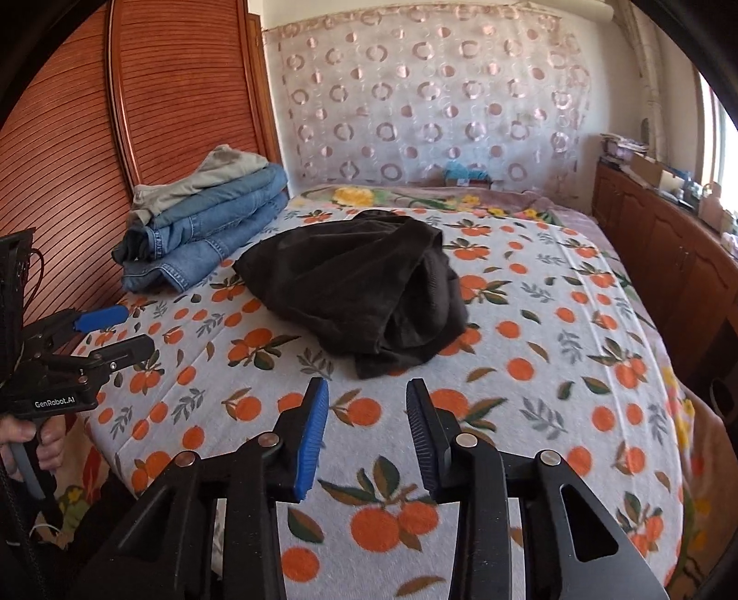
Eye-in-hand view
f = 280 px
Operator: Along the viewing direction, how far away is the spot at pixel (494, 174) (meters)? Roughly is fine. Leave out the unit.
Robot: 1.7
Operator: Q: distance between the spot at pixel (494, 174) and the spot at pixel (364, 435) (meters)? Roughly is fine. Leave out the unit.
Robot: 2.1
Operator: Which would the camera see as farther away: the spot at pixel (364, 435) or the spot at pixel (306, 467)?
Robot: spot at pixel (364, 435)
Operator: Between the spot at pixel (270, 88) and the spot at pixel (557, 192), how far is it (meters)? Roughly is fine. Leave out the unit.
Robot: 2.3
Operator: So how far away from us is the spot at pixel (300, 142) in this picture (meters)? Roughly is fine. Leave out the unit.
Robot: 1.9
Operator: ok so the spot at pixel (189, 465) and the spot at pixel (270, 88), which one is further away from the camera in this shot
Robot: spot at pixel (270, 88)
Operator: Estimate the camera's range to the spot at pixel (557, 192). I need it in meters. Roughly is fine. Leave out the unit.
Robot: 1.6
